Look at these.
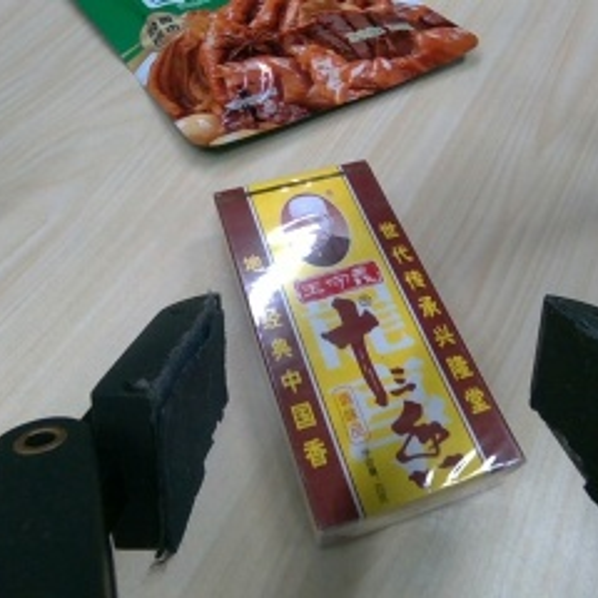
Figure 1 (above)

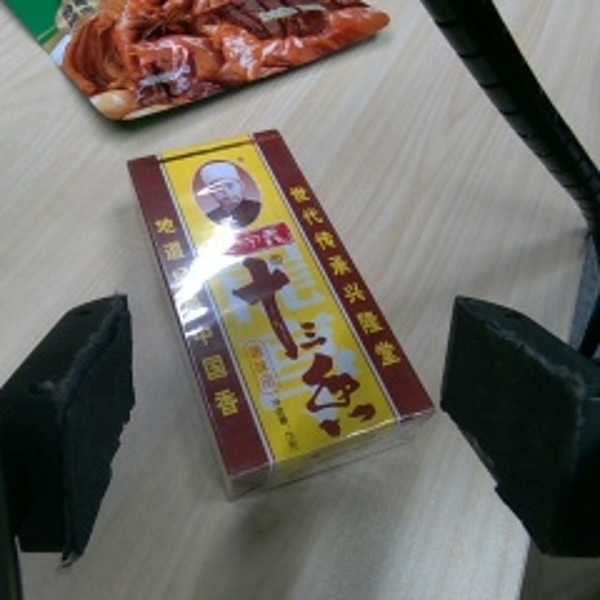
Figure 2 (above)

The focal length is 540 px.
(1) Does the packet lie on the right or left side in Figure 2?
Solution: left
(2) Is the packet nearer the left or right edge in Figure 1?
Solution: right
